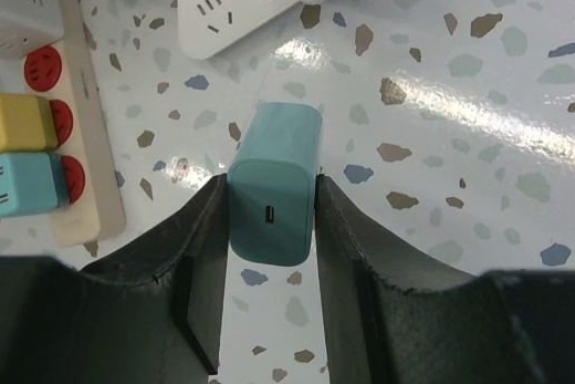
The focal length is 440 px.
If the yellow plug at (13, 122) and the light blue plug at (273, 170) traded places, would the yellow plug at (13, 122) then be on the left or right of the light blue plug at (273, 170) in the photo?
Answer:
right
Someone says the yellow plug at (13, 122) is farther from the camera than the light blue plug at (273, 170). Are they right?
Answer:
yes
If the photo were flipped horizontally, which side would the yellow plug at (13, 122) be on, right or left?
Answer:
right
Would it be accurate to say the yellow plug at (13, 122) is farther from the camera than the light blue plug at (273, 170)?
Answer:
yes
